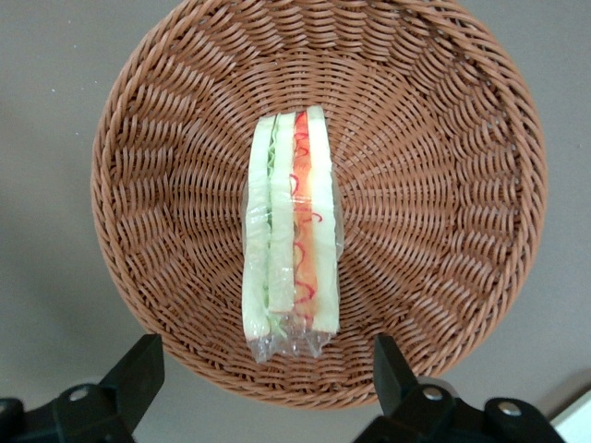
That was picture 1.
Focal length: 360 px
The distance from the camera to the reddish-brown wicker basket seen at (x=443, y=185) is 260mm.
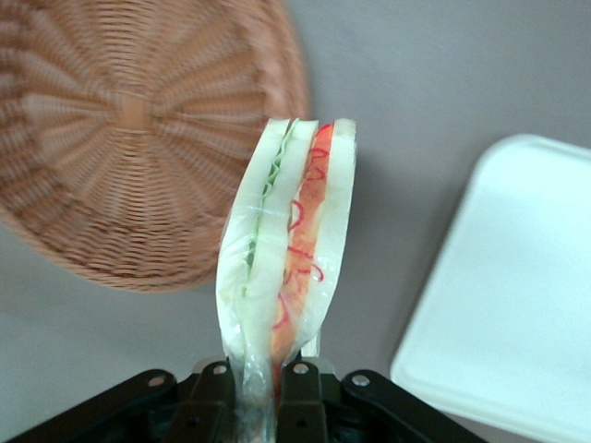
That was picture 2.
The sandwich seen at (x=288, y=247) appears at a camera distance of 136mm.
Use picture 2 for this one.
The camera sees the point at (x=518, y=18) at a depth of 250mm.
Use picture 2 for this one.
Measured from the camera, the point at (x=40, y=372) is 435mm away.
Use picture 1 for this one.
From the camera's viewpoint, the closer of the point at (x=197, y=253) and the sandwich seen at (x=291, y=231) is the sandwich seen at (x=291, y=231).
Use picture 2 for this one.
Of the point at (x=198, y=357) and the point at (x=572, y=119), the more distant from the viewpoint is the point at (x=198, y=357).
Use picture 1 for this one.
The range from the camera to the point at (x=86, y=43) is 271mm.
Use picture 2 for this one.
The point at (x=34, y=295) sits 398mm from the camera.
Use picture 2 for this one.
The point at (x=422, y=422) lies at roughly 91mm from the camera.
